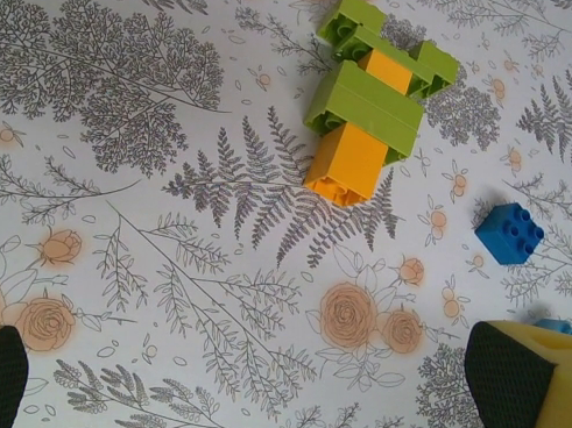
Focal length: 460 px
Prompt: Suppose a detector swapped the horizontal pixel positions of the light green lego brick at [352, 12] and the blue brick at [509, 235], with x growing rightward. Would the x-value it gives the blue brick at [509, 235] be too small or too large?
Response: too small

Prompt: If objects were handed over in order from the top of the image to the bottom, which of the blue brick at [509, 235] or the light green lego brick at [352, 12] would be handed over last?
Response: the blue brick

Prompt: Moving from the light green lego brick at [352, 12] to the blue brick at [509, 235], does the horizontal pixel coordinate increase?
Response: yes

